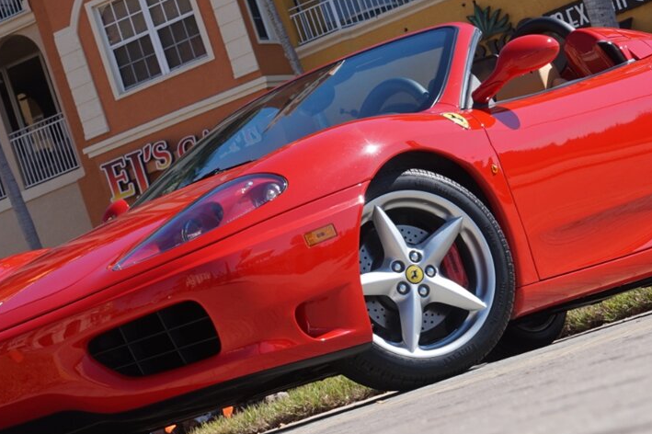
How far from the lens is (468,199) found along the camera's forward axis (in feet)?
14.6

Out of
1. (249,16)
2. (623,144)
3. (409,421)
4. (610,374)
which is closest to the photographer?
(610,374)

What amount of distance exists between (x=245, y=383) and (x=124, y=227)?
31.7 inches

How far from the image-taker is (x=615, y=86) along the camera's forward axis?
5.08 meters

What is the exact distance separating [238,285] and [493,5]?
1916cm

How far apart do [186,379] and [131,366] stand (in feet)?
0.77

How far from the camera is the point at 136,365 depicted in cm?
432

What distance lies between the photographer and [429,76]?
4975 mm

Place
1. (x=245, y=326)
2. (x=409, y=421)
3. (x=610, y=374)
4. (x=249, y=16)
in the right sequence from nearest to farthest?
(x=610, y=374) < (x=409, y=421) < (x=245, y=326) < (x=249, y=16)

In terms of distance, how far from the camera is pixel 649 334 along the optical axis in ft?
9.63

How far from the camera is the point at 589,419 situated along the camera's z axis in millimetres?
1395

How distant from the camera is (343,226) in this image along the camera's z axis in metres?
4.19

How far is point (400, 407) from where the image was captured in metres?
3.13

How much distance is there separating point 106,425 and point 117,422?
0.04 meters

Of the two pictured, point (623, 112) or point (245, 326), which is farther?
point (623, 112)

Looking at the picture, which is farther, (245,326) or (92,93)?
(92,93)

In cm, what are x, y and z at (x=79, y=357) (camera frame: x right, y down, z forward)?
(-75, 43, 424)

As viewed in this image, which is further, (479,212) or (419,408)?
(479,212)

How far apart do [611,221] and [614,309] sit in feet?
9.54

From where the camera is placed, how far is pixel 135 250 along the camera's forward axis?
429cm

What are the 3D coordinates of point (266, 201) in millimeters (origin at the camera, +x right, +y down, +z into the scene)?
(-182, -46, 4223)

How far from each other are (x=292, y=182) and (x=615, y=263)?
1.31 m

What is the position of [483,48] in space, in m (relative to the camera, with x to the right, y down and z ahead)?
(2.27, -2.44, 19.90)
